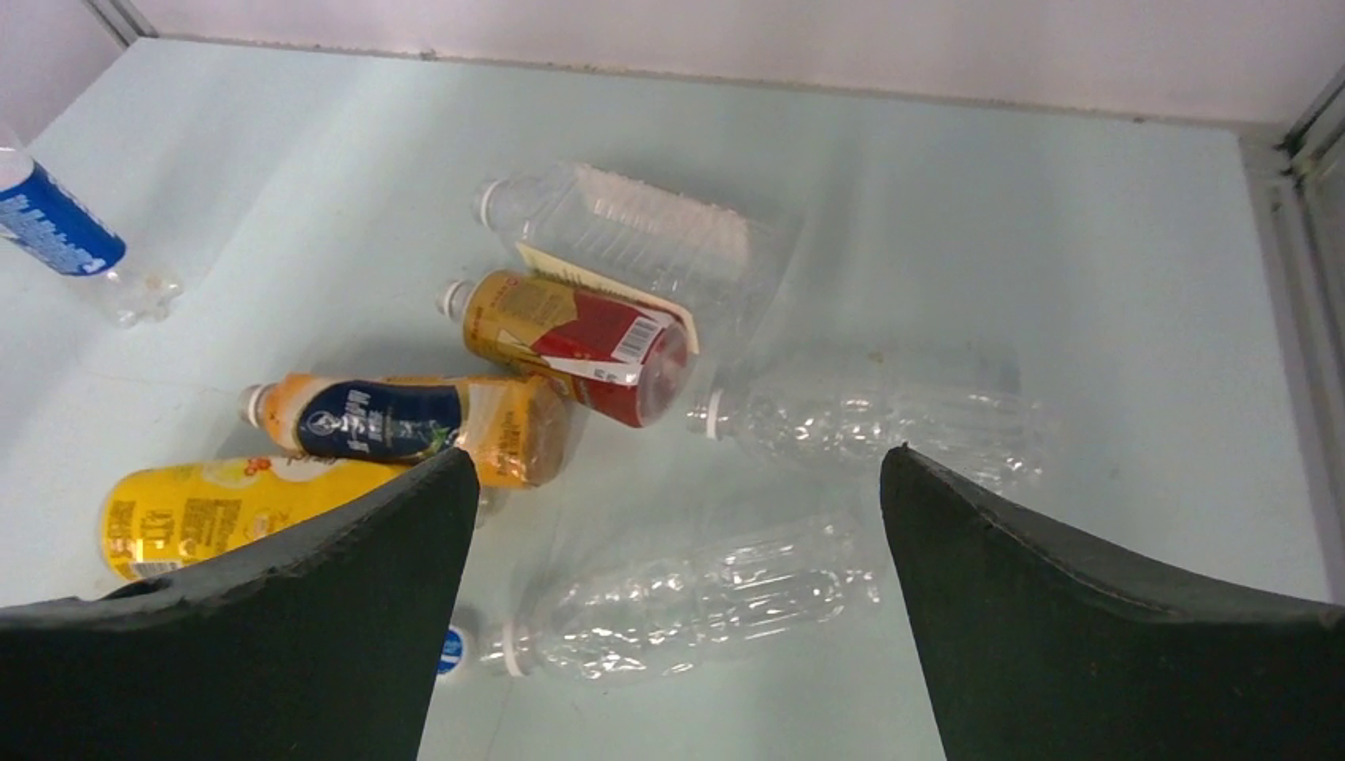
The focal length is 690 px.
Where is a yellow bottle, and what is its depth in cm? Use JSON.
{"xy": [189, 511], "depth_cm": 39.3}
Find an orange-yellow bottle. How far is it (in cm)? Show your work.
Location: (389, 419)
Opposite edges: (262, 428), (566, 433)
Size in pixels = √((566 - 262)² + (433 - 428)²) = 304 px
True size ≈ 19.4 cm
Distance = focal length × true size / size in pixels = 690 × 19.4 / 304 = 44.0 cm
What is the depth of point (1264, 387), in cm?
43.0
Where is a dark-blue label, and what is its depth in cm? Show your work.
Location: (53, 229)
Opposite edges: (33, 255), (79, 205)
Size in pixels = √((79 - 33)² + (255 - 205)²) = 68 px
True size ≈ 4.8 cm
Distance = focal length × true size / size in pixels = 690 × 4.8 / 68 = 48.7 cm
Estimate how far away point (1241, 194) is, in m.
0.511
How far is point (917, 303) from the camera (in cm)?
48.6
